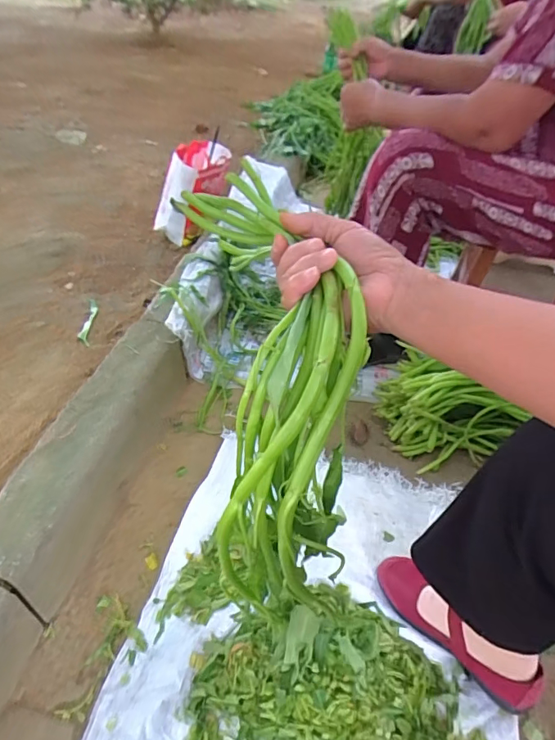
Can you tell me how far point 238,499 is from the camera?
13.64 inches

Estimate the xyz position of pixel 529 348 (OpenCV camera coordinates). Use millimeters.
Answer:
(160, -14, 300)

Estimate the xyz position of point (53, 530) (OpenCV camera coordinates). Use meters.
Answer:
(-0.289, 0.207, 0.610)

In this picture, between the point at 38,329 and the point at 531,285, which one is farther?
the point at 531,285

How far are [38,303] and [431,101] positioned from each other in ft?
2.720

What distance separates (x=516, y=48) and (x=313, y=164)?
104.2 cm

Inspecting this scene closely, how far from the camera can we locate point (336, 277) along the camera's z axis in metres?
0.338

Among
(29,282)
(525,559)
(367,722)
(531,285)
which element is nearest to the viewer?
(525,559)

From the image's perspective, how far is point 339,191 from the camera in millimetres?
1084

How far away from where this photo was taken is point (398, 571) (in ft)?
2.244

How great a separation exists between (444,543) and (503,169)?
574mm

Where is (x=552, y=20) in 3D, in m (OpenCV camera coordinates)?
(0.369, -0.468, 0.633)

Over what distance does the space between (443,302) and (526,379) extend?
74 millimetres

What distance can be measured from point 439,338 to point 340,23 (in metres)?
0.875

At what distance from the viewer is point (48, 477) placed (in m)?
0.643

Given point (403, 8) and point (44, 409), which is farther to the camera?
point (403, 8)

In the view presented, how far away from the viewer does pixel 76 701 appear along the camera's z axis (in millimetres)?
579

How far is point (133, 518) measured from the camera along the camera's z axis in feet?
2.497

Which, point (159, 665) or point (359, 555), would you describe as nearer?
point (159, 665)

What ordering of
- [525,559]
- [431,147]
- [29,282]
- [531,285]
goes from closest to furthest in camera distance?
1. [525,559]
2. [431,147]
3. [29,282]
4. [531,285]

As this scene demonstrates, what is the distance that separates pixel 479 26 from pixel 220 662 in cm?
217.2

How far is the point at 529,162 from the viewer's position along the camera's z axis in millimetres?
740

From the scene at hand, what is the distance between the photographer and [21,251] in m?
1.120
